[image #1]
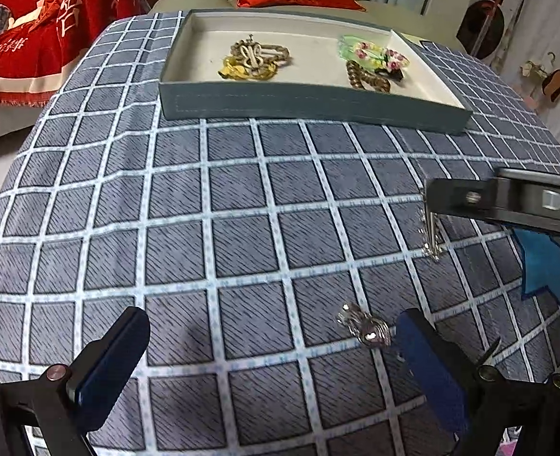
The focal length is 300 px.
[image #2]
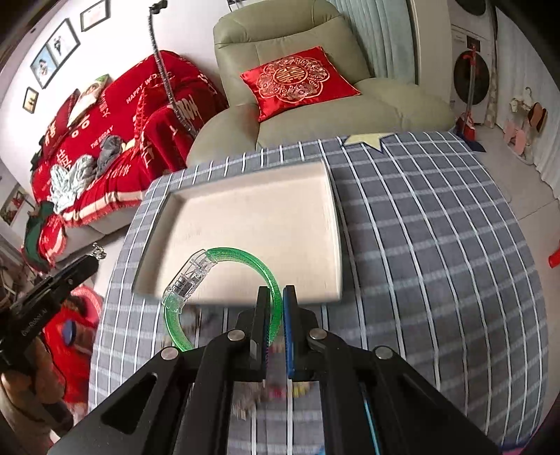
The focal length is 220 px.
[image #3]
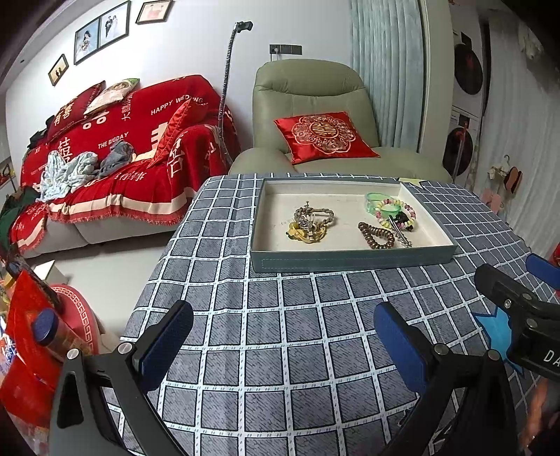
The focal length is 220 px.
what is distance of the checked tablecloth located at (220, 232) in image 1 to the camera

I'd say 6.6 in.

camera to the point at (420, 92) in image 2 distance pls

That's 20.8 in.

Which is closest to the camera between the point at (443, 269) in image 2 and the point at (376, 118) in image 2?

The point at (443, 269) in image 2 is nearer the lens.

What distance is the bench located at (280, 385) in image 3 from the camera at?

Roughly 6.1 in.

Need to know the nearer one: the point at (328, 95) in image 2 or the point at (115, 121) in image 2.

I'd say the point at (328, 95) in image 2.

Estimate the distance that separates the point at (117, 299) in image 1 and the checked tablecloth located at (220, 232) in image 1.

About 2.8 in.

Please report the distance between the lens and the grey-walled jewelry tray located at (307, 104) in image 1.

Close to 8.7 in.

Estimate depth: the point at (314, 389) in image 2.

Its depth is about 7.0 in.

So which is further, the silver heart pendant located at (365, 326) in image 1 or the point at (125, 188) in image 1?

The point at (125, 188) in image 1.

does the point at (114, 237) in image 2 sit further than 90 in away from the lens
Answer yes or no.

No.

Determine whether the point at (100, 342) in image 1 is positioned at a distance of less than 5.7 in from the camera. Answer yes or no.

Yes.

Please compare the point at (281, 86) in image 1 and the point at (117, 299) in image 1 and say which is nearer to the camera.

The point at (117, 299) in image 1 is closest.

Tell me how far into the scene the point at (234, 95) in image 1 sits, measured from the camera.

About 8.1 in.

